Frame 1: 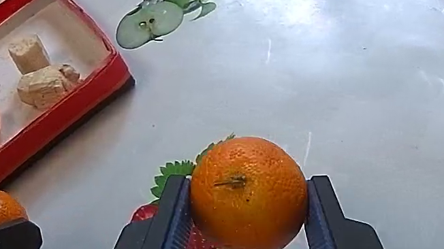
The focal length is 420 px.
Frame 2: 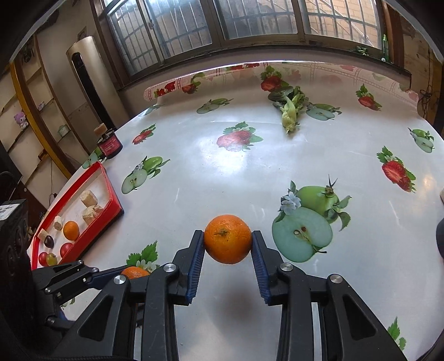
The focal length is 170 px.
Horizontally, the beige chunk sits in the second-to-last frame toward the left.
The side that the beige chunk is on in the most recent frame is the left.
